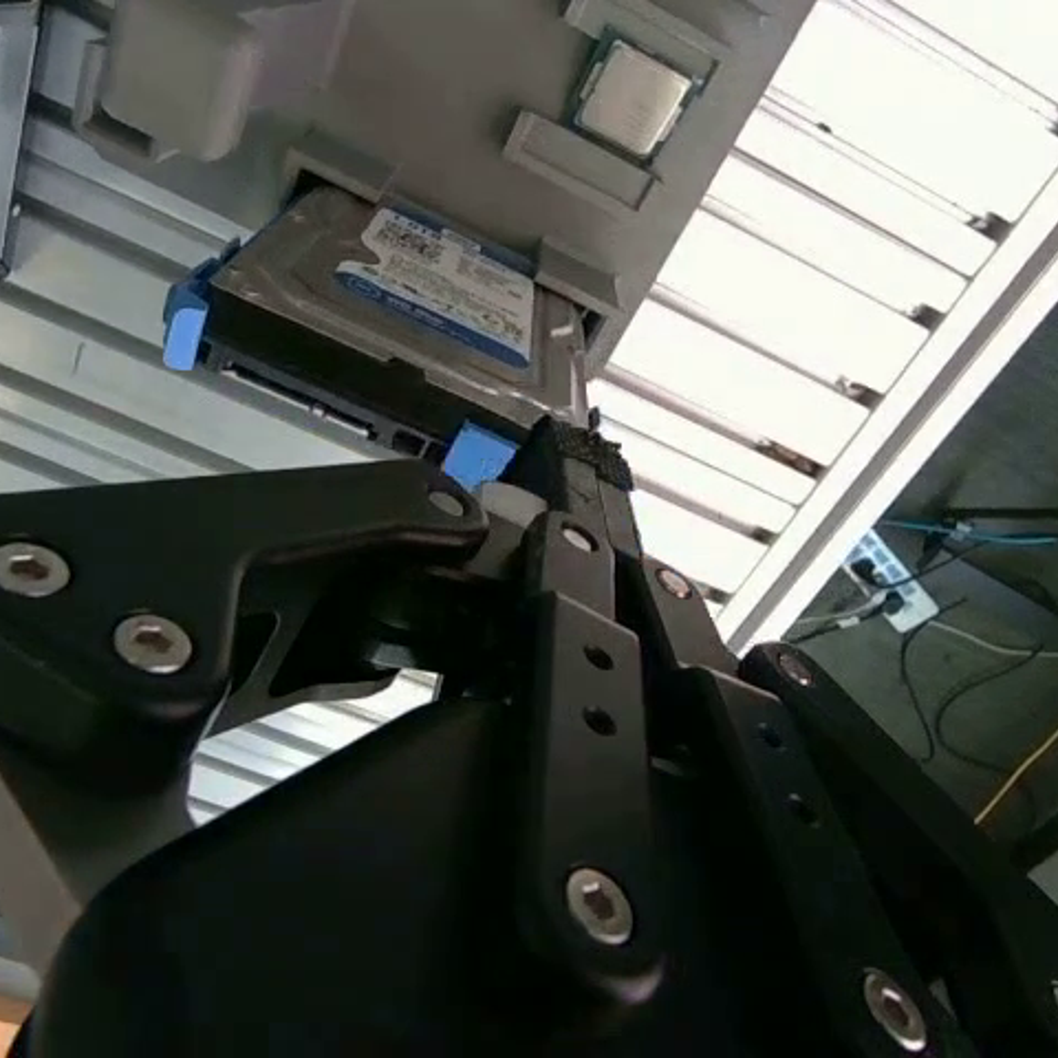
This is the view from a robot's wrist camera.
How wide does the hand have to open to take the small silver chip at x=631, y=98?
approximately 3.3cm
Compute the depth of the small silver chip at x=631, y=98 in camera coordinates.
approximately 30.3cm
